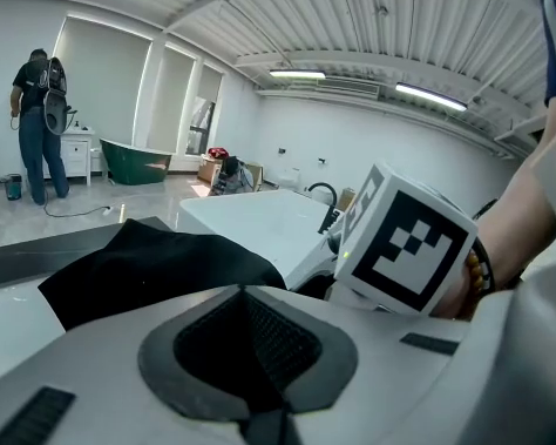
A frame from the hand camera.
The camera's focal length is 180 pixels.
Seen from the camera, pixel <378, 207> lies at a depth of 8.8cm.
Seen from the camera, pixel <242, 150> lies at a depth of 486.0cm.
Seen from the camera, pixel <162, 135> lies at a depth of 282.2cm.
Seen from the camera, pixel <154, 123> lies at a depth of 254.5cm.
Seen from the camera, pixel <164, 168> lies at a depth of 266.4cm.
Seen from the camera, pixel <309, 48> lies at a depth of 230.3cm.
